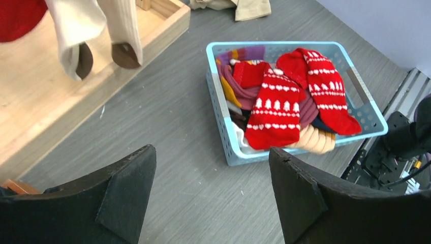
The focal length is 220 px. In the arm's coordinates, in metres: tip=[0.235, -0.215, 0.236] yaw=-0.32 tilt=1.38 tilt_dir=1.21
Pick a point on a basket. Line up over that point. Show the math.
Basket: pixel (285, 45)
Spot straight below the gripper: (184, 202)
Error right in the picture ≈ 0.164 m
Error up in the picture ≈ 0.278 m
Picture right, in the arm's axes = (cos(yaw), sin(yaw)) = (cos(-0.32), sin(-0.32)) = (0.949, -0.315)
Picture up, in the arm's axes = (-sin(yaw), cos(yaw)) = (0.315, 0.949)
Move = error right · picture right + error up · picture up = 0.164 · (0.949, -0.315) + 0.278 · (0.315, 0.949) = (0.243, 0.212) m
Goal = tip + move = (0.235, -0.215) + (0.243, 0.212) = (0.478, -0.003) m
Distance to move = √(0.243² + 0.212²) = 0.322 m
Lined up already (within 0.02 m)? 0.322 ≥ 0.02, so no
